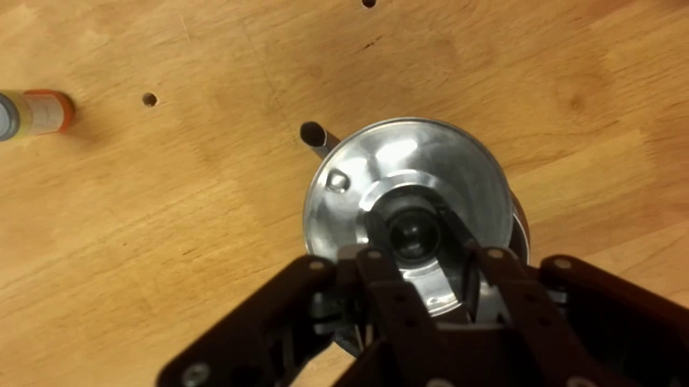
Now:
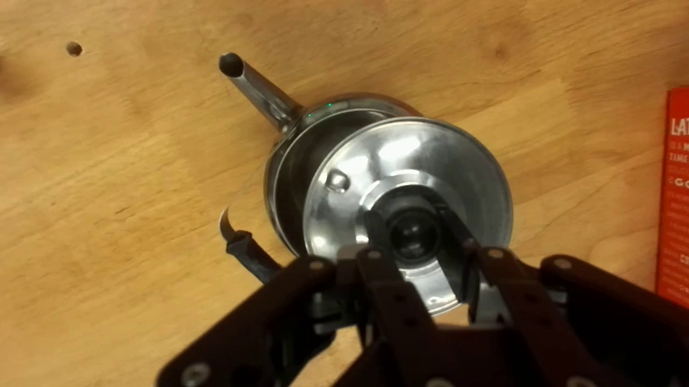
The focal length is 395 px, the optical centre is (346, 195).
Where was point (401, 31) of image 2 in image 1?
[473, 82]
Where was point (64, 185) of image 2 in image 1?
[135, 227]
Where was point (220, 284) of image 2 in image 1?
hidden
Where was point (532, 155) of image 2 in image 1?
[604, 207]
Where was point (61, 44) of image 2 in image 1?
[137, 95]
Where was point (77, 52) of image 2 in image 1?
[152, 103]
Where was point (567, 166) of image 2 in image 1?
[641, 218]
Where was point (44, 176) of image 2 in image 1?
[117, 218]
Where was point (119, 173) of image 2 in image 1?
[188, 217]
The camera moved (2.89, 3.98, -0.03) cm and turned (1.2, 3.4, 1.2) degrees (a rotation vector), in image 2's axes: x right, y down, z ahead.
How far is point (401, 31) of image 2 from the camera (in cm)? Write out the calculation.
Match in image 1: (473, 82)
Lens distortion: small
Corrected for the turn = (473, 82) rotated by (-1.2, -3.4, -1.2) degrees = (445, 90)
Parallax in y = 90 - 31 = 59 px
Pixels from centre = 90 - 195 = -105 px
Depth = (focal length · move down - pixels from centre · move ahead) / parallax = (395 · 3.98 - (-105) · (-0.03)) / 59 = (1572.1 - 3.15) / 59 = 1568.95 / 59 = 26.6 cm
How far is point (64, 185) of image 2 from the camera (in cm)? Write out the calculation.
Match in image 1: (135, 227)
Lens distortion: small
Corrected for the turn = (135, 227) rotated by (-1.2, -3.4, -1.2) degrees = (104, 241)
Parallax in y = 241 - 185 = 56 px
Pixels from centre = 241 - 195 = 46 px
Depth = (focal length · move down - pixels from centre · move ahead) / parallax = (395 · 3.98 - 46 · (-0.03)) / 56 = (1572.1 - (-1.38)) / 56 = 1573.48 / 56 = 28.1 cm
